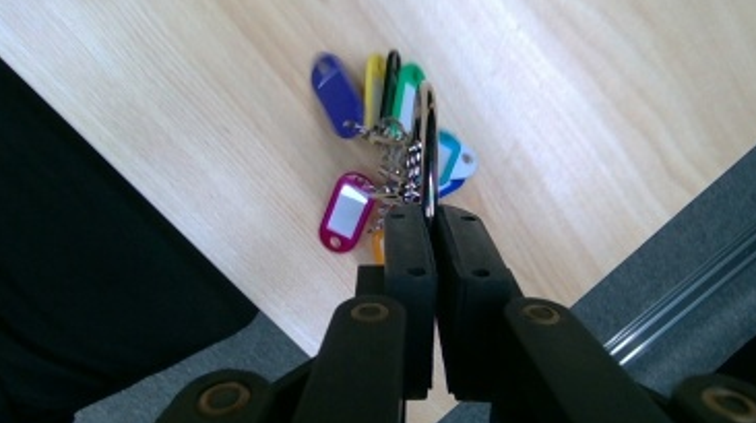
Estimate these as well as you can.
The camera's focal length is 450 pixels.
the blue tag seen at [335, 89] width (real) (cm): 1.8
the blue tag seen at [335, 89] actual length (cm): 4.0
